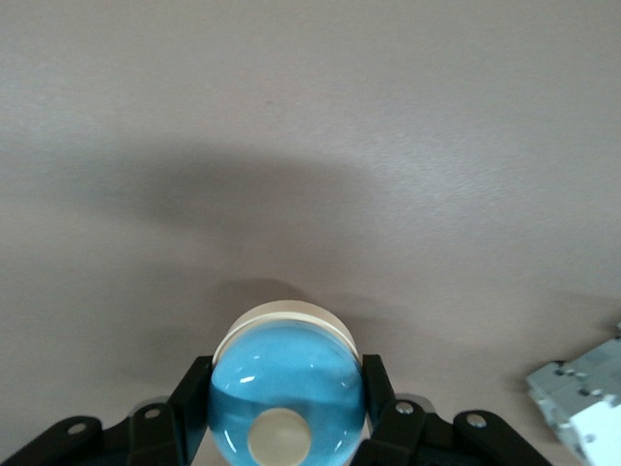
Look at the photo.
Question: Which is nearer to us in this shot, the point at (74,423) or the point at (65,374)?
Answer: the point at (74,423)

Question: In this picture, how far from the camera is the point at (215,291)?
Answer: 18.5 cm

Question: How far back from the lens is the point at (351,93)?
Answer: 17.0 cm

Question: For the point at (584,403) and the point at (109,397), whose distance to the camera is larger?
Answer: the point at (109,397)

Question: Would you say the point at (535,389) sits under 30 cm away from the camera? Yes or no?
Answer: yes

